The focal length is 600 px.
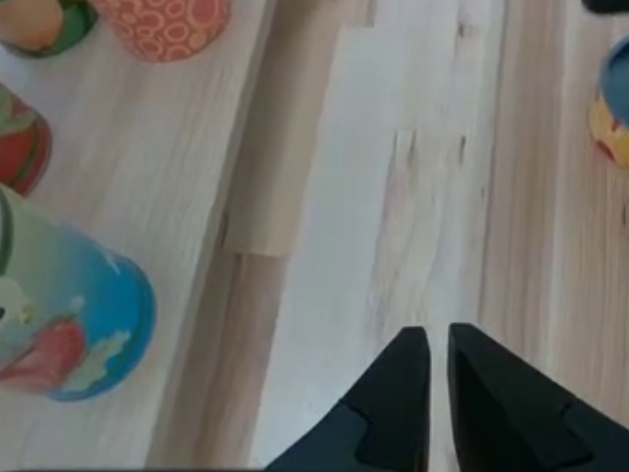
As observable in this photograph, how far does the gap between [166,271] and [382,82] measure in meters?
0.163

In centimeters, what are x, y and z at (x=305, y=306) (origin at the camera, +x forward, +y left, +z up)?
(30.5, 0.4, -3.6)

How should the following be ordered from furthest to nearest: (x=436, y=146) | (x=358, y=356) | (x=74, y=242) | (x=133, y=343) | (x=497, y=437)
(x=436, y=146), (x=358, y=356), (x=133, y=343), (x=74, y=242), (x=497, y=437)

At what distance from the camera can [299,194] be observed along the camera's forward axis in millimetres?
329

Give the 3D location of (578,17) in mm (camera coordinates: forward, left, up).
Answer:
(332, -153, 127)

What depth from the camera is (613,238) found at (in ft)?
0.922

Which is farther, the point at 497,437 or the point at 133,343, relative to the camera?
the point at 133,343

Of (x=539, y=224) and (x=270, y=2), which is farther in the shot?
(x=270, y=2)

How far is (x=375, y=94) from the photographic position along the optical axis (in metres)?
0.342

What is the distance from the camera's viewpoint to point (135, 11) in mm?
289

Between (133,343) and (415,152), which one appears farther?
(415,152)

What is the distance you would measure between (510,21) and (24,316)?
0.293 meters

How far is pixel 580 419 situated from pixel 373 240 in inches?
9.66

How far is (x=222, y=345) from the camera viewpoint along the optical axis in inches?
12.10

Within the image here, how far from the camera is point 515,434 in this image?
0.211 ft

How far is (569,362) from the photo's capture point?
0.870 ft

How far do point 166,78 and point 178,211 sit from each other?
7.7cm

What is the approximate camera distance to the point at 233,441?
288 millimetres

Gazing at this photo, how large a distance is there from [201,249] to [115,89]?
106mm

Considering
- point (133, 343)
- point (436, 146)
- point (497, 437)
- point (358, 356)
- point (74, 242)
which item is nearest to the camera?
point (497, 437)

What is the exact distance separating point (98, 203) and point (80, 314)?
0.090 meters

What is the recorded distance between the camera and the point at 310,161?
0.336m

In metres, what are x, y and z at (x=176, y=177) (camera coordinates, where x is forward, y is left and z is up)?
(0.294, 0.065, 0.028)
